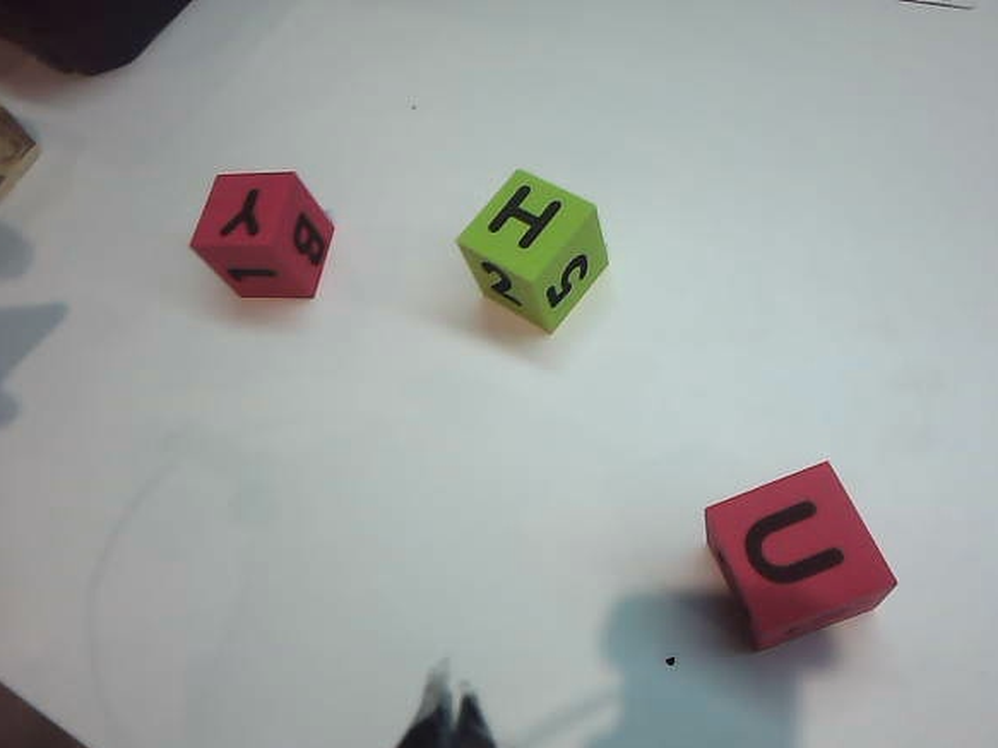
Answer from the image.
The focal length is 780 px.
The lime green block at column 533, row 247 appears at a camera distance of 14.6 inches.
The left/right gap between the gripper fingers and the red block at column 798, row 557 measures 4.1 inches right.
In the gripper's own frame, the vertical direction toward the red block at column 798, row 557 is down.
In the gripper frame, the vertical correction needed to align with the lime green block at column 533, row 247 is 1.8 inches down.
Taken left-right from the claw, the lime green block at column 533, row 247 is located 0.3 inches right.
